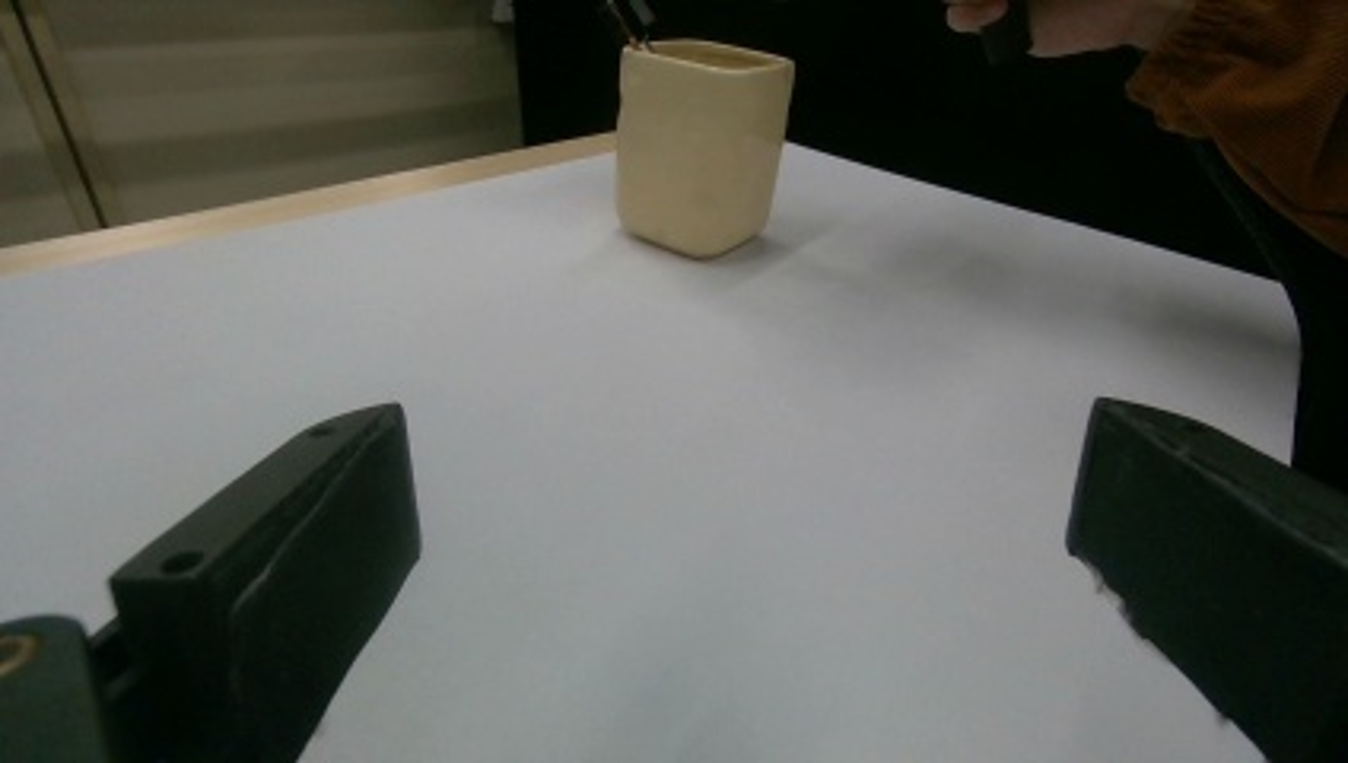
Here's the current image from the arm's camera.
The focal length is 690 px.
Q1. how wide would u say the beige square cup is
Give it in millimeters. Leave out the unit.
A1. 96

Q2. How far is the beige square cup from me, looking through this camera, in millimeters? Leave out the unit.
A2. 363

